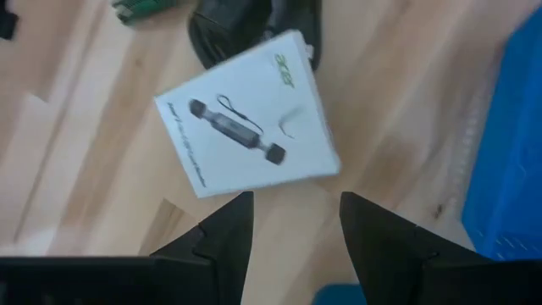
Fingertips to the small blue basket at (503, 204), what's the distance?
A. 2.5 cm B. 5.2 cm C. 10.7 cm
C. 10.7 cm
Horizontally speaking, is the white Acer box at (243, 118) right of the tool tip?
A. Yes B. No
B. No
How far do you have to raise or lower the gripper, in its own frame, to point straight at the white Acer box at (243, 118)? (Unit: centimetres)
1.6 cm up
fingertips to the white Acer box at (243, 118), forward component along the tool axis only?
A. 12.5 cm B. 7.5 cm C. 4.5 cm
B. 7.5 cm
